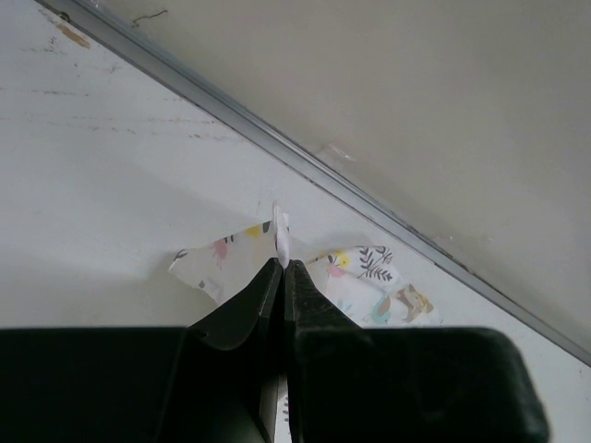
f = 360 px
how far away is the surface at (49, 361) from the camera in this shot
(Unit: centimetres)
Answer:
3.2
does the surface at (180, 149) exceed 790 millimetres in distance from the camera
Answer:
no
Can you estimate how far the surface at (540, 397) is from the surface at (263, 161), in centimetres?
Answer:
57.6
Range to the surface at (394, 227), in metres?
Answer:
0.510
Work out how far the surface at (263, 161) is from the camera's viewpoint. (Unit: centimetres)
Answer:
42.2
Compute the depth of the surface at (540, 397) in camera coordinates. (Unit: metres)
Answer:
0.575
